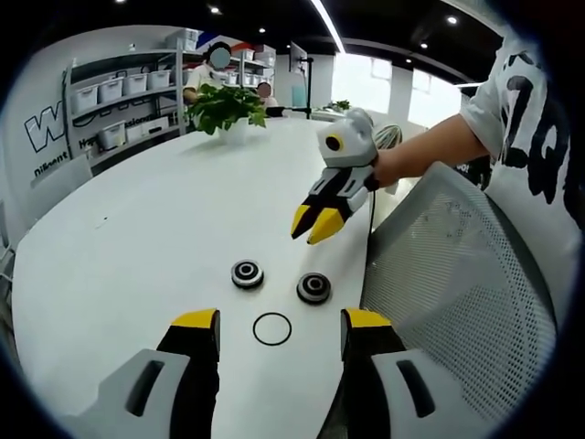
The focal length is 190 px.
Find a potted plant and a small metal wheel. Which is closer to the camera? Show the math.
Potted plant: pixel (226, 109), depth ≈ 68.5 cm
Small metal wheel: pixel (313, 287), depth ≈ 22.8 cm
Compare the depths: 22.8 < 68.5
Closer: small metal wheel
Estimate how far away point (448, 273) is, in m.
0.16
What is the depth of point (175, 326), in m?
0.08
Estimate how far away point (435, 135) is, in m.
0.23
